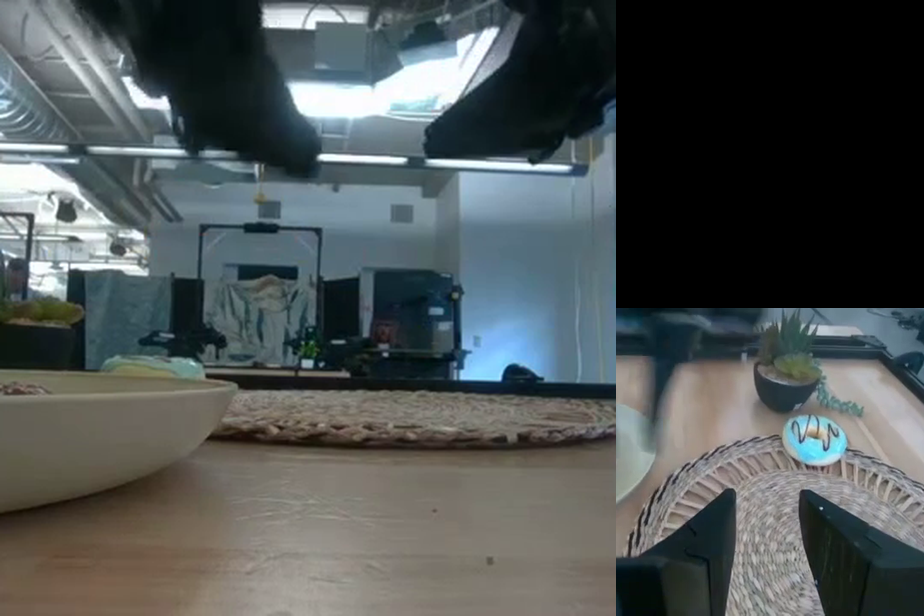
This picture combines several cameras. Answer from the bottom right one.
- vertical error from the gripper's centerline to the small potted plant at (794,368), wrist view: up: 0.042 metres
- the small potted plant at (794,368) side relative to gripper (left/right): right
